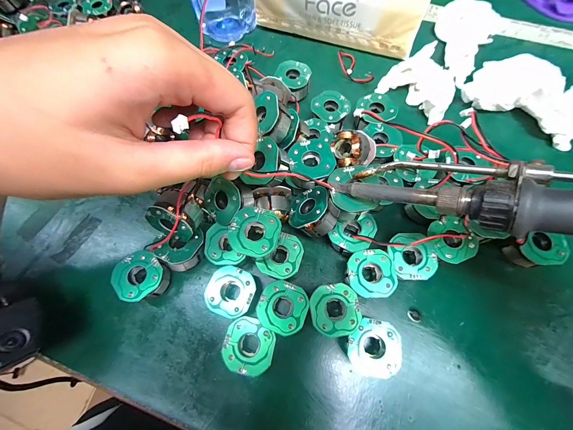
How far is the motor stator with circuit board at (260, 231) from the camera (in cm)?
16.5
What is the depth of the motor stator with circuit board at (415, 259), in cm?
17.8
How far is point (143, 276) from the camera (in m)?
0.166
